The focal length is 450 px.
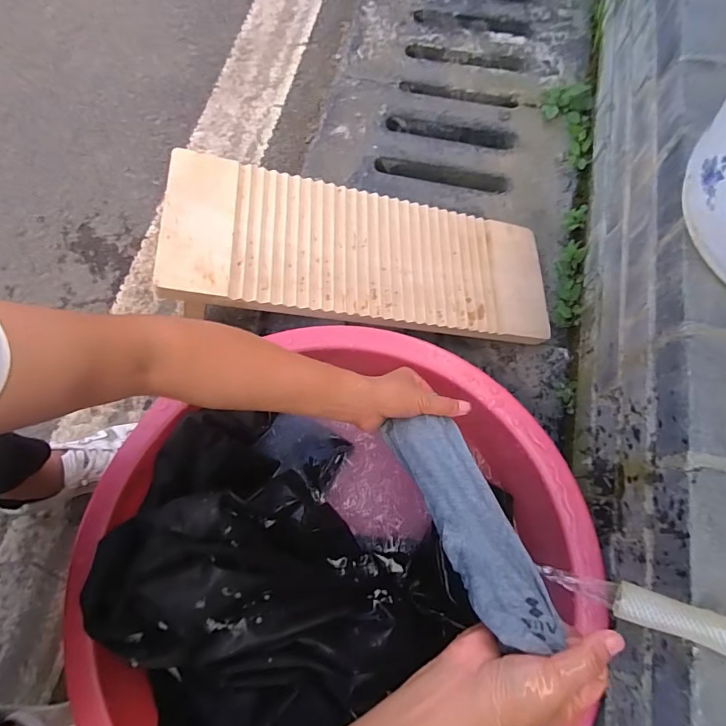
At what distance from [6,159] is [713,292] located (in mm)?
1113

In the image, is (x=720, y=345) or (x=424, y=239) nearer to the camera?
(x=720, y=345)

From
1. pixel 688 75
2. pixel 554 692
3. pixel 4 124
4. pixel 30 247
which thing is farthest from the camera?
pixel 4 124

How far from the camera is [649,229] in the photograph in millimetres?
516

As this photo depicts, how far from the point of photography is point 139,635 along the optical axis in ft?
1.365

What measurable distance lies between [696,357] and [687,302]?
0.182ft

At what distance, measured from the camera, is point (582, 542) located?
46.0 cm

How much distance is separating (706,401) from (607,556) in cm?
19.3

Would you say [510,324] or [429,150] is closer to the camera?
[510,324]

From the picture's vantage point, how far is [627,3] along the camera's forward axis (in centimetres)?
75.9

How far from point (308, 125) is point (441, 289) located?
458 millimetres

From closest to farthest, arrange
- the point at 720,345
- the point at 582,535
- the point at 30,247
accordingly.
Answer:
the point at 720,345
the point at 582,535
the point at 30,247

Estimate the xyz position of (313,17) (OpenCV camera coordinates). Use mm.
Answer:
(-105, -734, 947)

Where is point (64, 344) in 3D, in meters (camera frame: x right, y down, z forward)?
(-0.197, -0.012, 0.294)

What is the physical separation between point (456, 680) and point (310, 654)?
182 millimetres

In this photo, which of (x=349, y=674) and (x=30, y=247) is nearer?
(x=349, y=674)

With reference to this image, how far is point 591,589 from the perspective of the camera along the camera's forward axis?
35.3 centimetres

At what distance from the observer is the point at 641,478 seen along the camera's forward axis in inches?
17.06

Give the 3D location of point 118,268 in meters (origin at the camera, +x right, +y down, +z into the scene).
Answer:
(-0.411, -0.159, 0.748)

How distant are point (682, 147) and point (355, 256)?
389mm

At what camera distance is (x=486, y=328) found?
2.096ft

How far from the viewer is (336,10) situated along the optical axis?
0.954 meters

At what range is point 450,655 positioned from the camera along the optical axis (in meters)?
0.325
